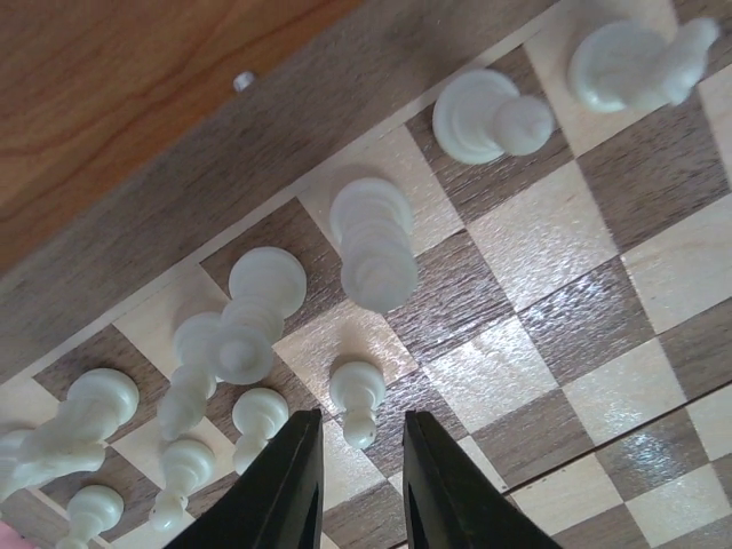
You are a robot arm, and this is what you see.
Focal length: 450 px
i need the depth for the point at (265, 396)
around 5.0 in
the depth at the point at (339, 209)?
around 4.1 in
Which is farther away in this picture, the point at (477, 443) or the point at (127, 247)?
the point at (477, 443)
